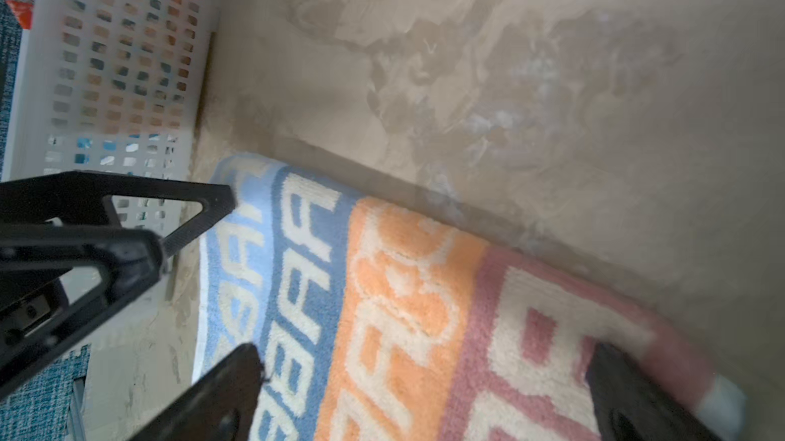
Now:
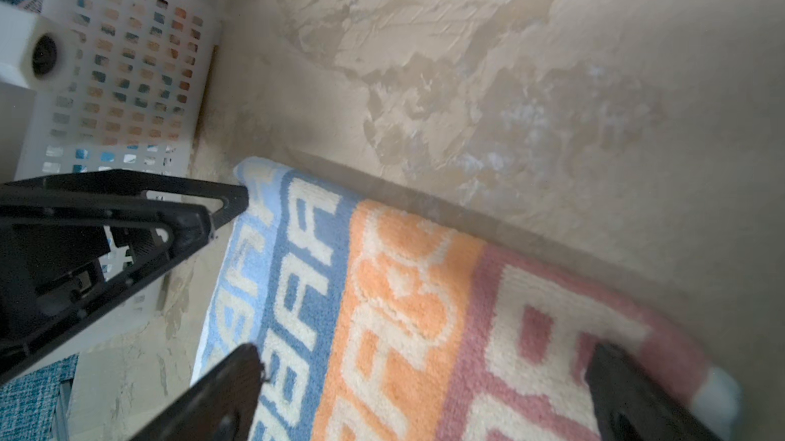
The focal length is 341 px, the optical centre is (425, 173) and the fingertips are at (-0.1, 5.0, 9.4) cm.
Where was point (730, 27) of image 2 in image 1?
out of view
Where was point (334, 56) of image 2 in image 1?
[334, 30]
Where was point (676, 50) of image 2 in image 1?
out of view
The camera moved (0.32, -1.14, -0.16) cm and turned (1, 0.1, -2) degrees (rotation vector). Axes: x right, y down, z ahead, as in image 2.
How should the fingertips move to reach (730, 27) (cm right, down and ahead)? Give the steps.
Match in image 1: out of view, so can't triangulate
Depth by eye ≈ 9.2 cm
Right of the camera ≈ 8.2 cm
Down from the camera ≈ -3.7 cm
Offset = (right, down, depth) − fingertips = (8.2, -3.7, 9.2) − (-0.1, 5.0, 9.4) = (8.3, -8.7, -0.2) cm
Is that point where the fingertips would close? no
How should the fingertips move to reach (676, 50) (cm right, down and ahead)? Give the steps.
Match in image 1: out of view, so can't triangulate
Depth by eye ≈ 9.8 cm
Right of the camera ≈ 7.3 cm
Down from the camera ≈ -3.3 cm
Offset = (right, down, depth) − fingertips = (7.3, -3.3, 9.8) − (-0.1, 5.0, 9.4) = (7.4, -8.3, 0.4) cm
Is that point where the fingertips would close? no
